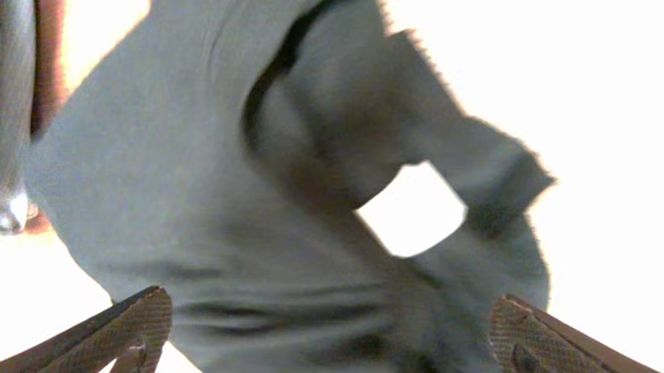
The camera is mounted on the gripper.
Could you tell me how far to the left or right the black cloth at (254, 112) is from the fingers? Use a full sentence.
Measured sideways from the fingers, the position of the black cloth at (254, 112) is 4.1 centimetres left.
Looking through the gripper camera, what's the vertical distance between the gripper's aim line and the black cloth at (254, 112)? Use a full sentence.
In the gripper frame, the vertical correction needed to align with the black cloth at (254, 112) is 2.9 centimetres up.
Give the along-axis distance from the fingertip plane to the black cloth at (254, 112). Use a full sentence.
In the gripper's forward direction, the gap from the tips to the black cloth at (254, 112) measures 10.8 centimetres.
